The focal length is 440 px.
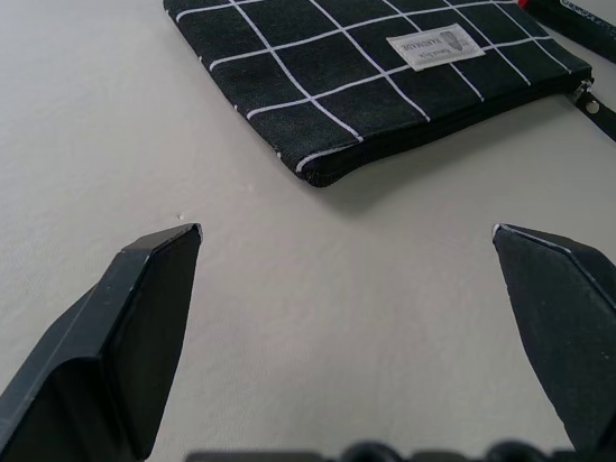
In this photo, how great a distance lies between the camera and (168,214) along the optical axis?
168mm

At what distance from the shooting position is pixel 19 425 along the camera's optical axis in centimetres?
5.5

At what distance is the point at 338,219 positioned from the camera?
0.179 metres

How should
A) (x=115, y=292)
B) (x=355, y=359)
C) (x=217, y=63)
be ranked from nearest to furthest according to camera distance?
1. (x=115, y=292)
2. (x=355, y=359)
3. (x=217, y=63)

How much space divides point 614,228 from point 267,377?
18.7 centimetres

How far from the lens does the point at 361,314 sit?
15.9 cm

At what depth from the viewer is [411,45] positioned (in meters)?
0.235

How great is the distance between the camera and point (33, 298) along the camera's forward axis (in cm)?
14.0

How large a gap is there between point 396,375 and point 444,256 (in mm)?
57

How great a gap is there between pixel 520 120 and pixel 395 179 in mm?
102

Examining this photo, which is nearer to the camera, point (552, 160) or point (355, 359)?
point (355, 359)

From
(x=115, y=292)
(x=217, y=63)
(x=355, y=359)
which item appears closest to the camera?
(x=115, y=292)

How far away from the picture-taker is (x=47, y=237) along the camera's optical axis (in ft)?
0.501

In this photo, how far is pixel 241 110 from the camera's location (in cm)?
19.5

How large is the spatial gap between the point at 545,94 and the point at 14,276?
11.12 inches

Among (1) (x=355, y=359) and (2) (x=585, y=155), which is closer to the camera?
(1) (x=355, y=359)

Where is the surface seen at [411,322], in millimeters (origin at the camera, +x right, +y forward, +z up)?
(38, 161, -33)

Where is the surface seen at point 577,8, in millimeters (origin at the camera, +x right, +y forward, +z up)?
(192, 306, 159)

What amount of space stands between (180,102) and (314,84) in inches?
2.45

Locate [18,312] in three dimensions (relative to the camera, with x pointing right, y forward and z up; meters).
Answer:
(-0.090, 0.137, -0.025)

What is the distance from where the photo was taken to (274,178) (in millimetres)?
185

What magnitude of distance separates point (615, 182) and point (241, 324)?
0.218 meters

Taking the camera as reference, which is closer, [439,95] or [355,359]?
[355,359]
